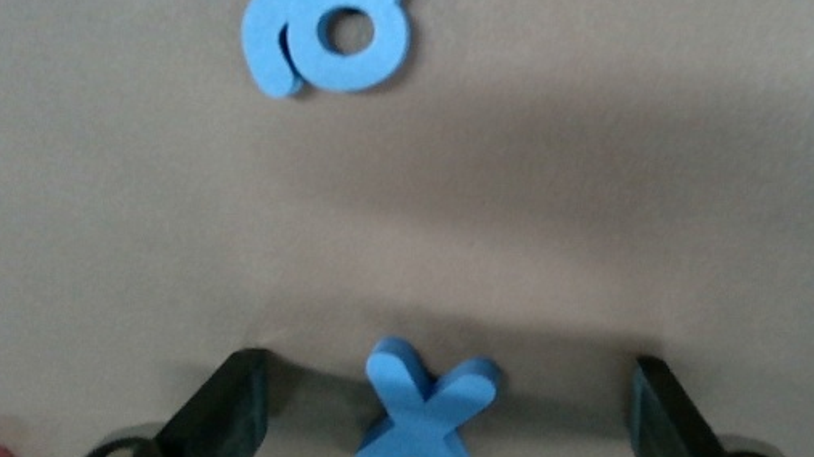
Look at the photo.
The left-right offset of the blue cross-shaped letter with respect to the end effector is 0.1 in left.
